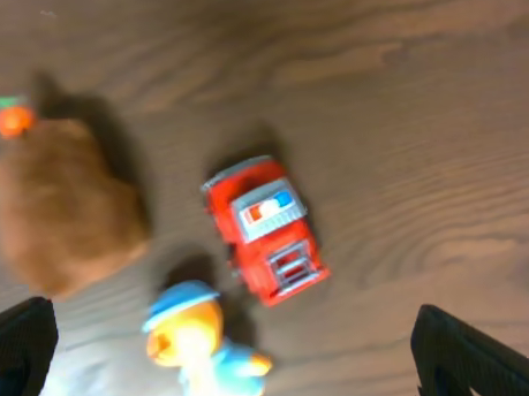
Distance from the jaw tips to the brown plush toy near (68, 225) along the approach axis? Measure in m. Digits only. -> 0.111
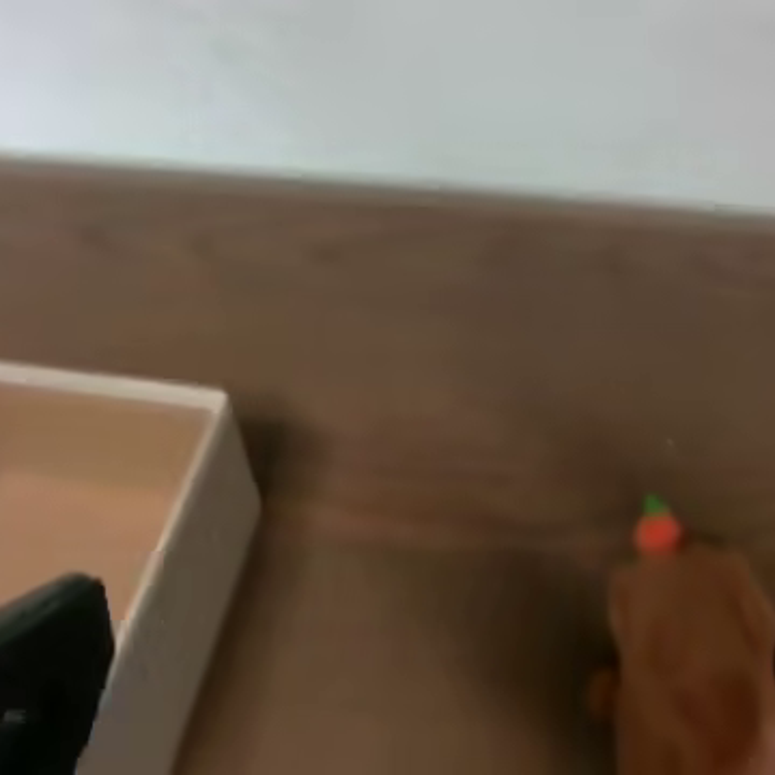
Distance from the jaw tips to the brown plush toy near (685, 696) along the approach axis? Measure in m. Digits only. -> 0.124
